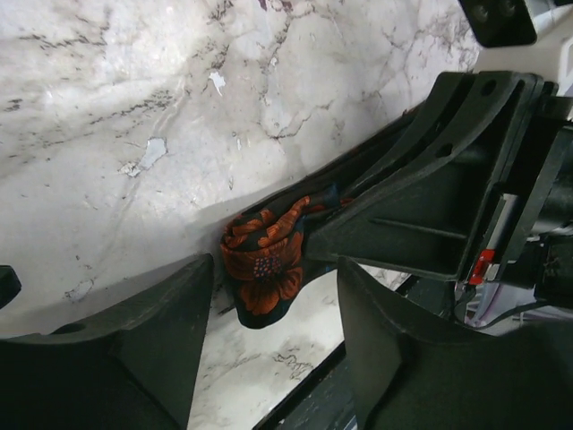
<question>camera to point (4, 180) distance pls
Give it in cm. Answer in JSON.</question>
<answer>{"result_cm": 9.8}</answer>
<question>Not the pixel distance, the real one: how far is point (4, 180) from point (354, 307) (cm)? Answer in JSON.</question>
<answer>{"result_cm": 10.8}</answer>
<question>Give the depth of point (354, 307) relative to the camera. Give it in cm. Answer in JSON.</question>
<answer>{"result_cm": 10.5}</answer>
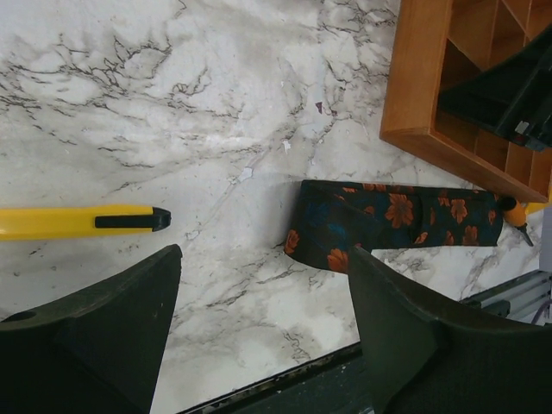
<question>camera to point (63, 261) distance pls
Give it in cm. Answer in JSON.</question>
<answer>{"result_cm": 16.9}</answer>
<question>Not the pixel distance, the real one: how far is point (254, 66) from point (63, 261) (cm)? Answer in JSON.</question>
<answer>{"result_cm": 16.4}</answer>
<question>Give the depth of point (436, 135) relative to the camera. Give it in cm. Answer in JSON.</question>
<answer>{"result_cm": 28.1}</answer>
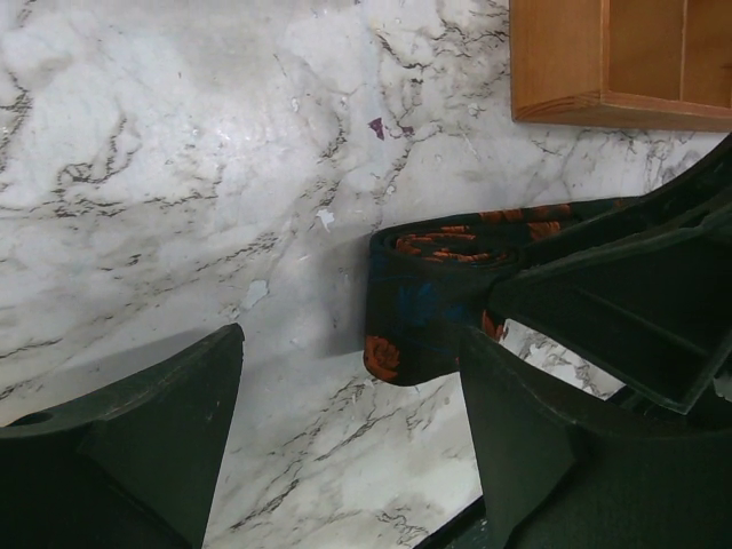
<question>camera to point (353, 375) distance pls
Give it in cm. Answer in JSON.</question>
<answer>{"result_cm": 19.7}</answer>
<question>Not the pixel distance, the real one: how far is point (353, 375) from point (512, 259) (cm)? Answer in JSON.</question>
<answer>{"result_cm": 9.0}</answer>
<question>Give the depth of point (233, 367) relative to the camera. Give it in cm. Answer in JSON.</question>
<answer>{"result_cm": 13.8}</answer>
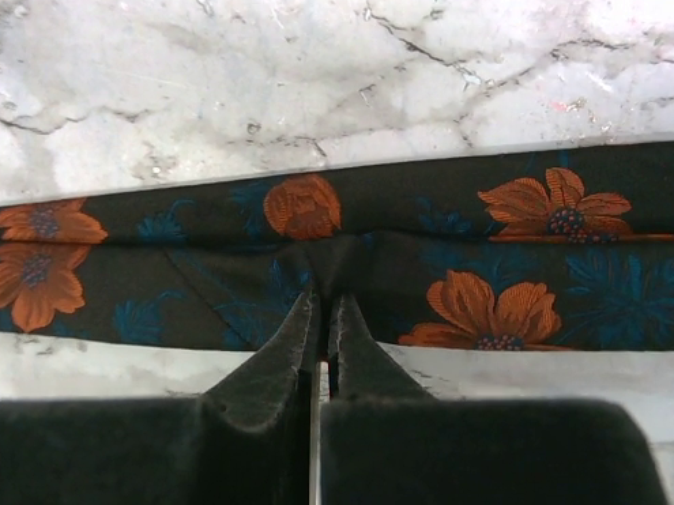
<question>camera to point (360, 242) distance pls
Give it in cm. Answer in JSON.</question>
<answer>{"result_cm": 15.6}</answer>
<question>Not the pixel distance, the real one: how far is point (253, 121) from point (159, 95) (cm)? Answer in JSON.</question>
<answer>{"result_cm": 3.0}</answer>
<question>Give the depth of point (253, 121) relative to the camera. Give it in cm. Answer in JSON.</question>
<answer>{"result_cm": 15.7}</answer>
